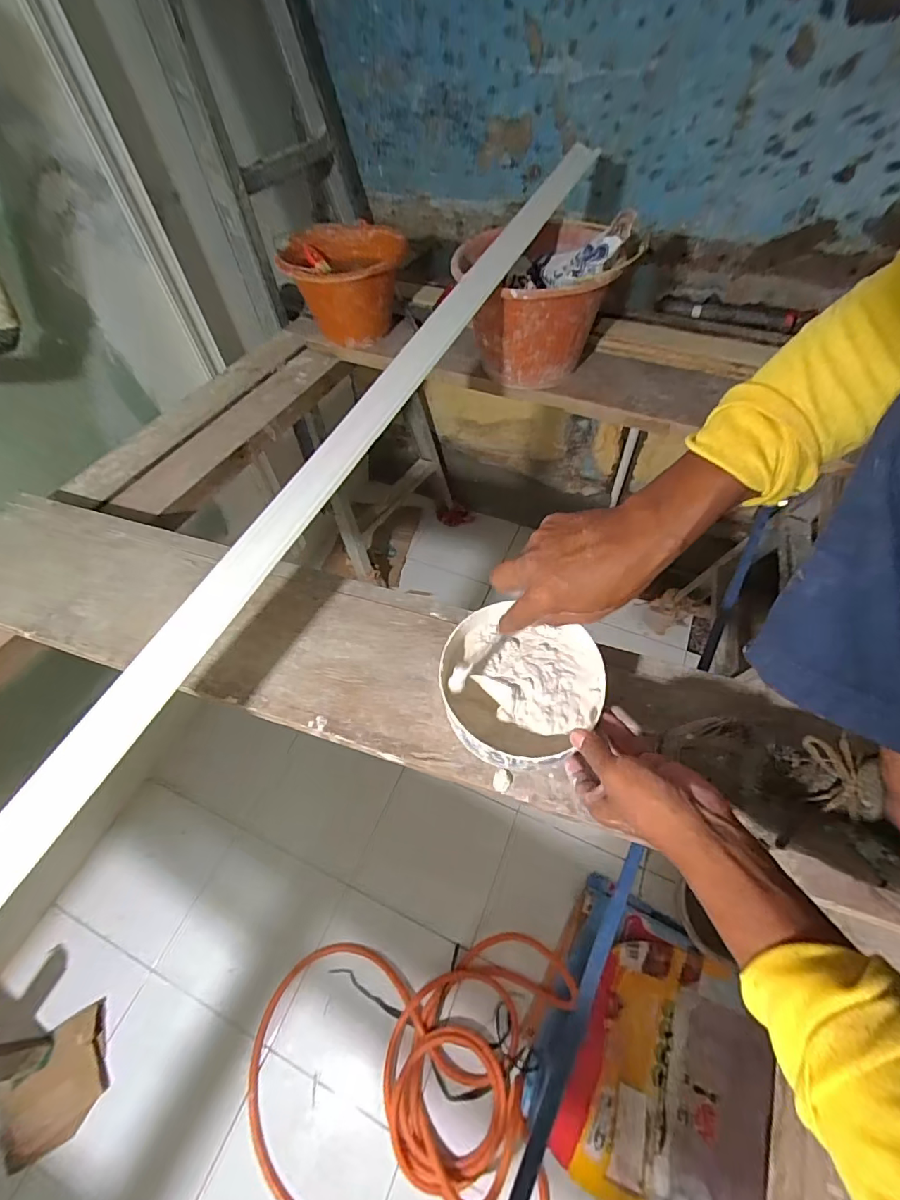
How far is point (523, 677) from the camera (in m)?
0.494
